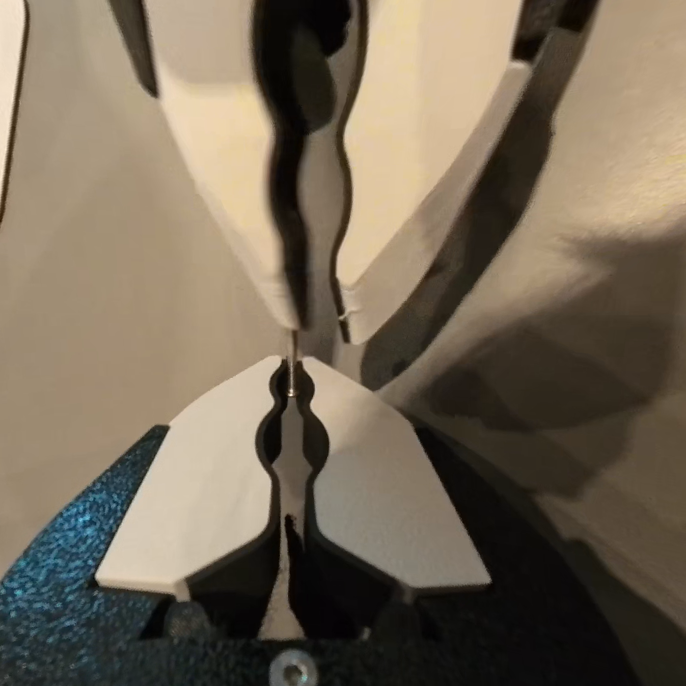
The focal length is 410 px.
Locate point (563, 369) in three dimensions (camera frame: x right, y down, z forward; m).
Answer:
(0.056, 0.009, 0.118)

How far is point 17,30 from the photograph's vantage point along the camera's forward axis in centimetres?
26.4

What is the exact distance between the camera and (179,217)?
18.7 cm

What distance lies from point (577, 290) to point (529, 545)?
7.4 cm

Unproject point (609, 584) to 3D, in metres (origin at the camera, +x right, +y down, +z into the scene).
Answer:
(0.065, 0.062, 0.106)

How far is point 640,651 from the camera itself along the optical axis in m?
0.102

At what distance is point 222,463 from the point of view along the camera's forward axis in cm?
8.1

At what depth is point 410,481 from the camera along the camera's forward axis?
0.268ft

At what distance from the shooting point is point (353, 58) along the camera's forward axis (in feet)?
0.523

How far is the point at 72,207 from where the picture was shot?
0.743 ft

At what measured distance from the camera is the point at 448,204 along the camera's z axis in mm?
79

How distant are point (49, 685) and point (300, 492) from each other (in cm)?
10.7

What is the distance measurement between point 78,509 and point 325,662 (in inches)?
2.01

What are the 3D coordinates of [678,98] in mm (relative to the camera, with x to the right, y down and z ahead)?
(77, -56, 118)

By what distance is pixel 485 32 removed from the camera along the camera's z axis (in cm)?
6.6
